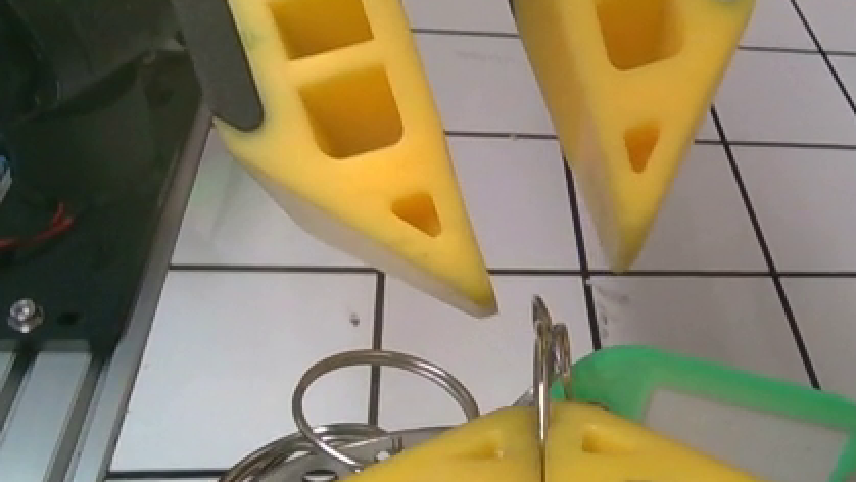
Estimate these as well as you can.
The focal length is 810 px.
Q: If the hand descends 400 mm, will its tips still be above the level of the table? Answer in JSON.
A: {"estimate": false}
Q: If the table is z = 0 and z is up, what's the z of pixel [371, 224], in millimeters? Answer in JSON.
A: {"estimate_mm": 237}
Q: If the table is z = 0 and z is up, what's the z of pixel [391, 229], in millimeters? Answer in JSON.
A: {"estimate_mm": 237}
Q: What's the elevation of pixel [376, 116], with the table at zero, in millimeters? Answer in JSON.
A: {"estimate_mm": 240}
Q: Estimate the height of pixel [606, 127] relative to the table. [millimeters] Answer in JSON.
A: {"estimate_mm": 247}
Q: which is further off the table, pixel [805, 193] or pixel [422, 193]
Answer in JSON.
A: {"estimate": "pixel [422, 193]"}
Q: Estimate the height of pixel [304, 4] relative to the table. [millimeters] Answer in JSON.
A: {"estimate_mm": 254}
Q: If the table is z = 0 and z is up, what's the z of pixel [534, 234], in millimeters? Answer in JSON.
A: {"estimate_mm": 0}
